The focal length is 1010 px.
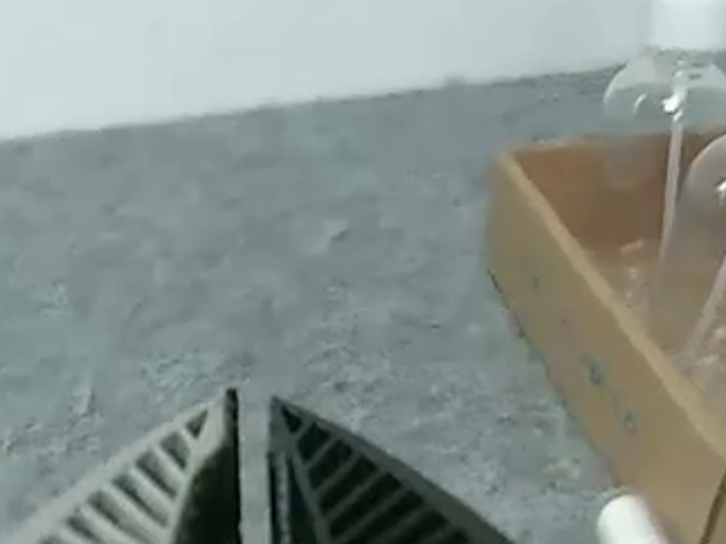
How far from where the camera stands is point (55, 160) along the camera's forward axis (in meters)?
0.458

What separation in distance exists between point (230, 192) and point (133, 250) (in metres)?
0.056

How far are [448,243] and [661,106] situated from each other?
0.381ft

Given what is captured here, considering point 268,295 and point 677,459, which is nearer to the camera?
point 677,459

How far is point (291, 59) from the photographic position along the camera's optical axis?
49.4 cm

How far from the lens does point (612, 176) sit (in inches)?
13.68

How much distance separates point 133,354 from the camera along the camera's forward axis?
356 mm

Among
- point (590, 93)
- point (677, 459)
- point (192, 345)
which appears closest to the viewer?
point (677, 459)

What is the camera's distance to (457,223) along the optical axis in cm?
42.2

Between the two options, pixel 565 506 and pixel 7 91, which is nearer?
pixel 565 506

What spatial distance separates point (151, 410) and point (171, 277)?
0.072 metres

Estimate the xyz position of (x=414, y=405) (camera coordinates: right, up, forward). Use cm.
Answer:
(1.7, -4.4, 33.7)

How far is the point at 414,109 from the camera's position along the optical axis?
0.504 metres

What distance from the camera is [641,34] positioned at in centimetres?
54.3

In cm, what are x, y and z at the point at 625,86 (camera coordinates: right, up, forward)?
(8.4, 6.0, 32.5)

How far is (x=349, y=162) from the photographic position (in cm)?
46.1

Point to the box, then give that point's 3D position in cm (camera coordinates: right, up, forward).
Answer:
(603,365), at (7.2, -2.8, 30.5)

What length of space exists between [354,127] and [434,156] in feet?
0.153
